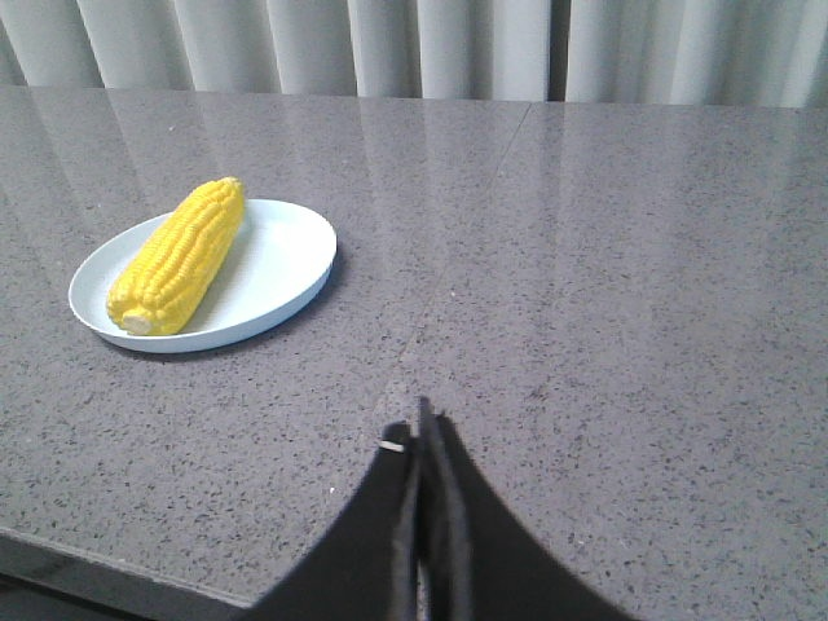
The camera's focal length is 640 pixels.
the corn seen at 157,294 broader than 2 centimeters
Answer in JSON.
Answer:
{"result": true}
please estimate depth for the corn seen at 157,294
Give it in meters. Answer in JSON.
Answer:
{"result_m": 0.390}
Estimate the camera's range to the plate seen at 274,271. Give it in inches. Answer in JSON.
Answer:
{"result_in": 18.5}
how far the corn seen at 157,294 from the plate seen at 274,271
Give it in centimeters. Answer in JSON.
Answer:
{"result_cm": 9.8}
